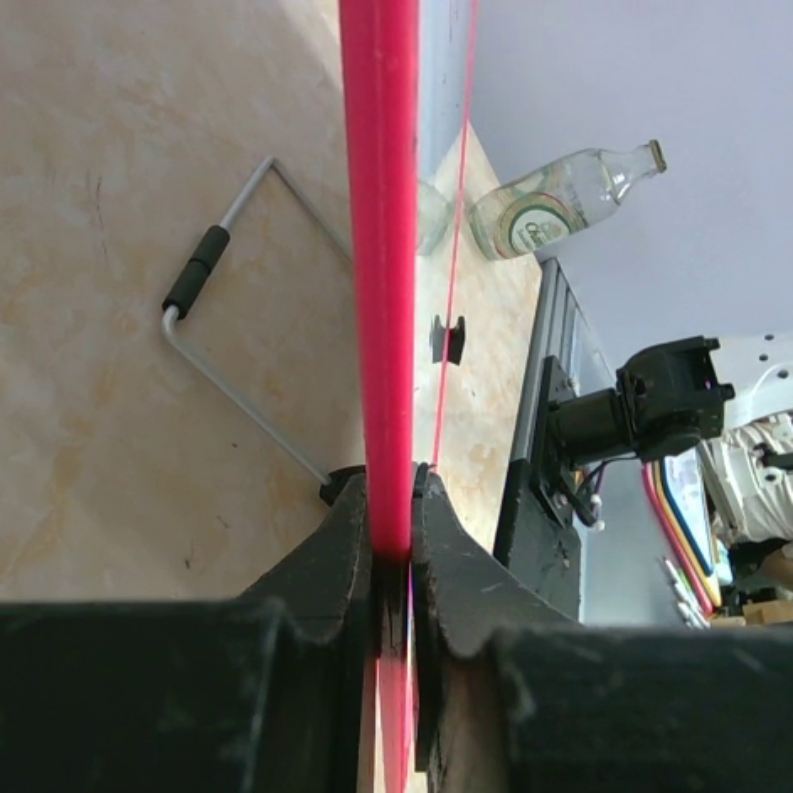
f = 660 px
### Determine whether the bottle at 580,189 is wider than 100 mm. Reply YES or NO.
NO

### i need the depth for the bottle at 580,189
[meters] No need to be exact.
0.56 m.

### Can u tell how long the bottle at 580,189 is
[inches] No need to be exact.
About 7 in, I think.

